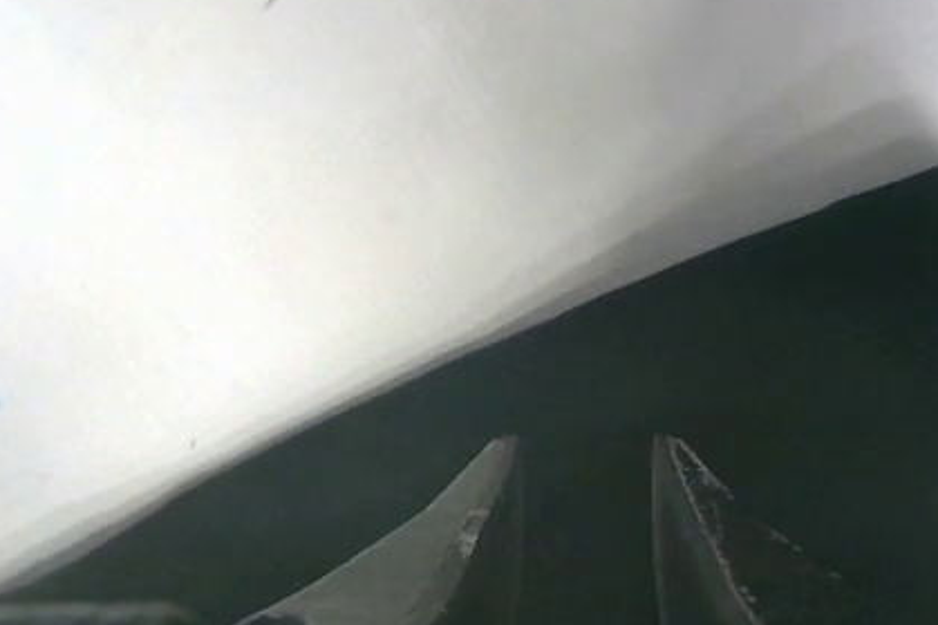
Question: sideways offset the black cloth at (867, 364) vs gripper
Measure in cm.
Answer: 5.8 right

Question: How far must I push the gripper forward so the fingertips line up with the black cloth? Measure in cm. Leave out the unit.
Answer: 3.3

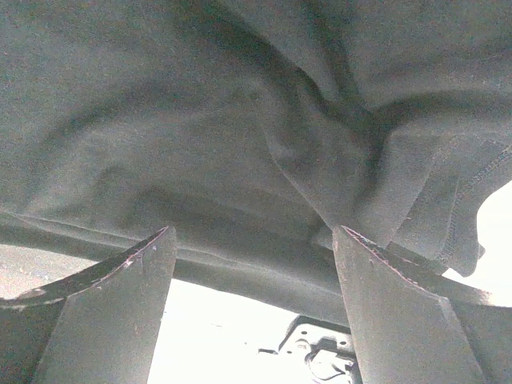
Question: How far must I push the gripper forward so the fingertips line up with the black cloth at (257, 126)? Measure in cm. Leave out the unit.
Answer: 6.7

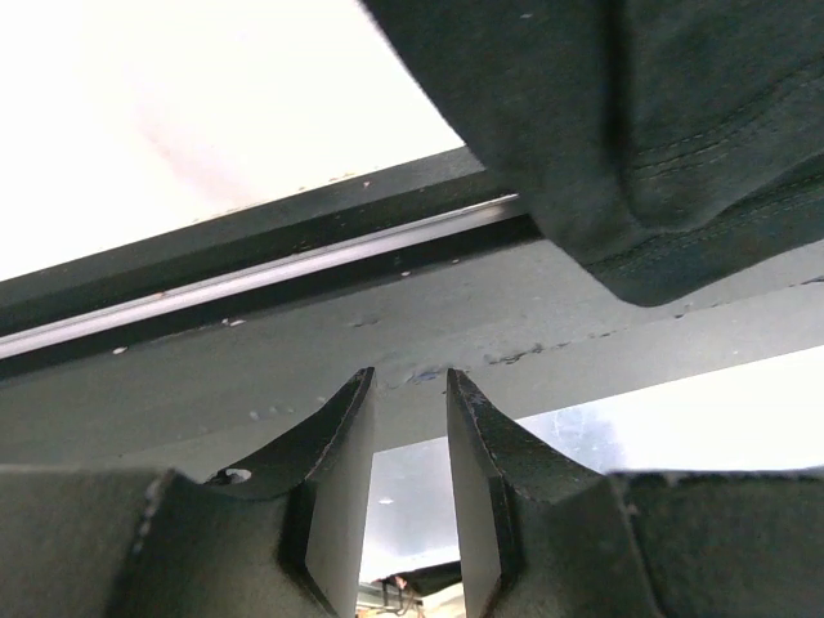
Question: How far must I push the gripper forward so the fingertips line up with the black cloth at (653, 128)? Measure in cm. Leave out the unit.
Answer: 1.1

